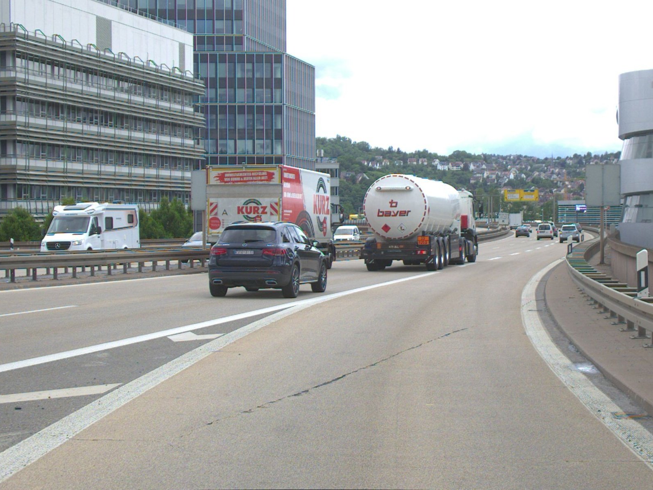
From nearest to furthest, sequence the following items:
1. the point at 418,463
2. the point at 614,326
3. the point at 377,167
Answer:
the point at 418,463
the point at 614,326
the point at 377,167

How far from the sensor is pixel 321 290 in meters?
32.0

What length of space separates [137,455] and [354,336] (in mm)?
10449

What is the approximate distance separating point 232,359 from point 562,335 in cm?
627

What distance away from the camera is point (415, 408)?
40.2 feet

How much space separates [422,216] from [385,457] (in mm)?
38243

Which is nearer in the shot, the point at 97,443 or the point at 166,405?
the point at 97,443

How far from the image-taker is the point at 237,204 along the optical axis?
4415 centimetres

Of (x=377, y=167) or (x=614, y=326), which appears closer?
(x=614, y=326)

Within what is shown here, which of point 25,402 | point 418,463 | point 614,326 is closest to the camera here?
point 418,463

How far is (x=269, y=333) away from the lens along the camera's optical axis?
2008 cm

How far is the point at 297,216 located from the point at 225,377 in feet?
102

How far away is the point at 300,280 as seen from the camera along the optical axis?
29506mm

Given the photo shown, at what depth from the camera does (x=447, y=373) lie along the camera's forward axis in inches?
603

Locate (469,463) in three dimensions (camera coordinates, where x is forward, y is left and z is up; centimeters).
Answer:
(946, -96, -147)

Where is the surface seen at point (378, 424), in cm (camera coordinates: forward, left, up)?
(1123, -42, -143)

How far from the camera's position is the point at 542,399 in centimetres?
1309

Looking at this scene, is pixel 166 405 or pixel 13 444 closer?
pixel 13 444

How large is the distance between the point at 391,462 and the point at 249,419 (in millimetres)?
2286

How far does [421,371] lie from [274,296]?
1427 cm

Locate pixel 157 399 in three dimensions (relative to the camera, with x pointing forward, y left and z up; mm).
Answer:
(12454, 1505, -1373)

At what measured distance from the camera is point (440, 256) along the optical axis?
4843 cm

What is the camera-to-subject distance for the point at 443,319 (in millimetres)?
23564
